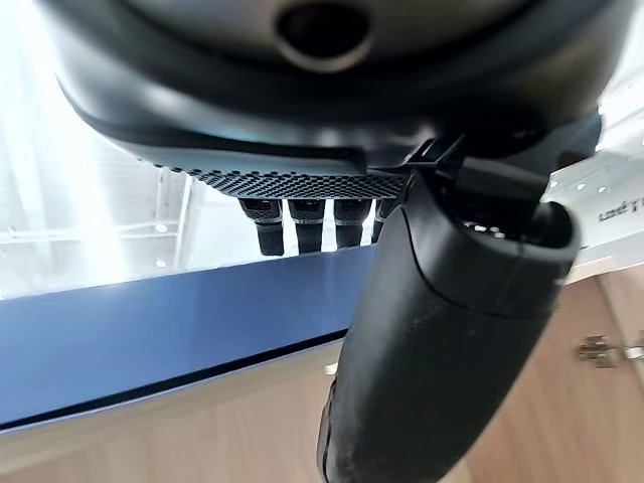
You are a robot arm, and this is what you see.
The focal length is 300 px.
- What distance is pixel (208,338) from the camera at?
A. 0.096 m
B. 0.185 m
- A.
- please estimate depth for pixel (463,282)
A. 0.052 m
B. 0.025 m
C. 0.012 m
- A.
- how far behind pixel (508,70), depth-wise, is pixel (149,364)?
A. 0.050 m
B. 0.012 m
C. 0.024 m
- A.
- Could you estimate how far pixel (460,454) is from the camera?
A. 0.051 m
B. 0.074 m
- B.
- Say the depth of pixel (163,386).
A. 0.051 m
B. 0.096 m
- B.
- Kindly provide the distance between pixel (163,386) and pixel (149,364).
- 0.010 m
